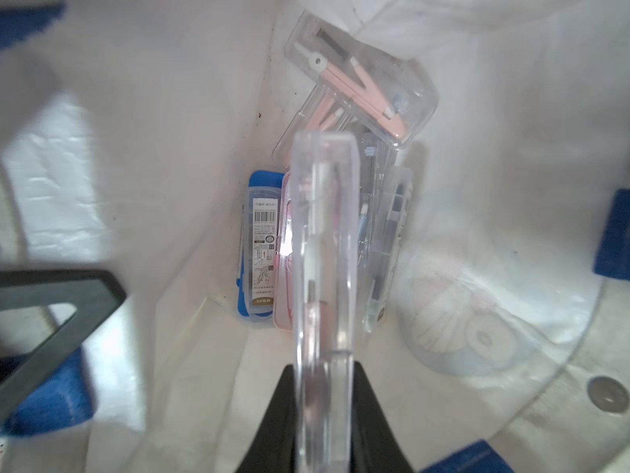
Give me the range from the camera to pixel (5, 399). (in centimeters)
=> 10.1
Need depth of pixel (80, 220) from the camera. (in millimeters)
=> 93
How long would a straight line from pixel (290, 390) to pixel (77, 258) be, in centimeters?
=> 9.0
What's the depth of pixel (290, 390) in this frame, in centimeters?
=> 8.2
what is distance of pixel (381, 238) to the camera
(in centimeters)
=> 22.5
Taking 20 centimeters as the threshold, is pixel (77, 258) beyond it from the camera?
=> No
